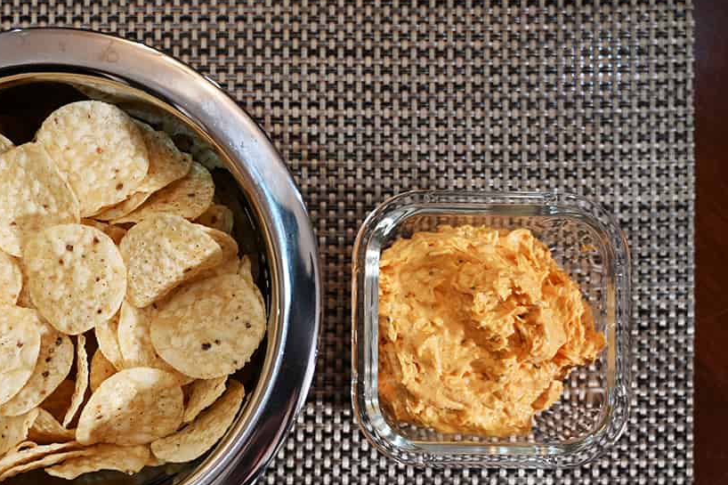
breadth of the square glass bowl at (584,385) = 13.3 centimeters
